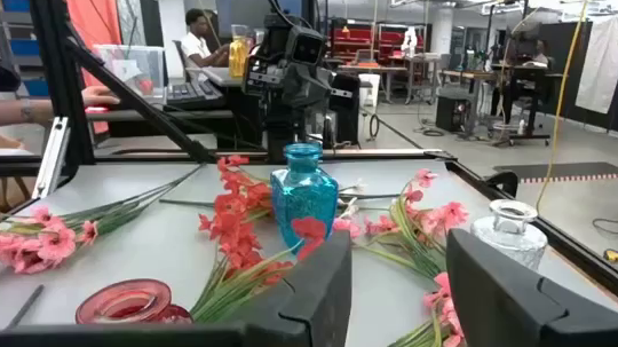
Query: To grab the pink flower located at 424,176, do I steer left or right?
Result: right
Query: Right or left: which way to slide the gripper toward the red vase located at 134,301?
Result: left
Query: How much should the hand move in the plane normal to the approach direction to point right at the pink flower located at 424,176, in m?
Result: right by 0.069 m, down by 0.107 m
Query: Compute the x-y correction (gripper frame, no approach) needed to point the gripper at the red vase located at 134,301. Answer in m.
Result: left by 0.113 m, down by 0.050 m
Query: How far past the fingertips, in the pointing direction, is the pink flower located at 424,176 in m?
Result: 0.370 m
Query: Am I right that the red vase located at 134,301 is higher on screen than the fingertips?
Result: no
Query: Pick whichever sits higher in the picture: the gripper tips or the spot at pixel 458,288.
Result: the gripper tips
